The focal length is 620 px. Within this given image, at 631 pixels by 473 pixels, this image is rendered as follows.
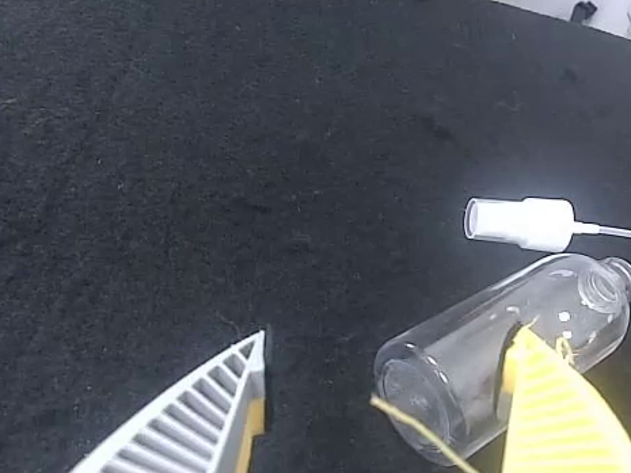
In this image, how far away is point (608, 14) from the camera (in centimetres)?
154.5

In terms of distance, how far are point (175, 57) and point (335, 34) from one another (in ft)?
0.29

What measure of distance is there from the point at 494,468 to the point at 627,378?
7.3 cm

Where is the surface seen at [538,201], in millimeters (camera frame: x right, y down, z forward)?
(93, -15, 256)

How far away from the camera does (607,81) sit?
0.36 metres

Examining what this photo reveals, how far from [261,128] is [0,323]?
5.22 inches

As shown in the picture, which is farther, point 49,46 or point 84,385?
point 49,46

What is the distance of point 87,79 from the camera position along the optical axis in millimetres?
274

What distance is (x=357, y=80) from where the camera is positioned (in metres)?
0.31

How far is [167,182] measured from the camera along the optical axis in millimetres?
247

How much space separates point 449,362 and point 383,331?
0.172 feet

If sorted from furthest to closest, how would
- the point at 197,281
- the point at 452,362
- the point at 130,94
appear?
the point at 130,94 > the point at 197,281 > the point at 452,362

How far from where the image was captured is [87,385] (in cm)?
19.1

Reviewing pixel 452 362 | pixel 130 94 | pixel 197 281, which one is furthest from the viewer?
pixel 130 94

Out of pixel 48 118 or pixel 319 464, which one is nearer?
pixel 319 464

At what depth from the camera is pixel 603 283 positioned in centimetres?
21.3

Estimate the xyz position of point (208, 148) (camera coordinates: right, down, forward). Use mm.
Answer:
(-45, -37, 263)

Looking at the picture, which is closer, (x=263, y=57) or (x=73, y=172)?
(x=73, y=172)

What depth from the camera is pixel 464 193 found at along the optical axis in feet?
0.91

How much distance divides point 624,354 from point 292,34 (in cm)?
22.0

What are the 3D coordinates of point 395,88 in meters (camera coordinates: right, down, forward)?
(0.041, -0.076, 0.316)

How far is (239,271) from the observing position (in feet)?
0.75

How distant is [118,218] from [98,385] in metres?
0.07
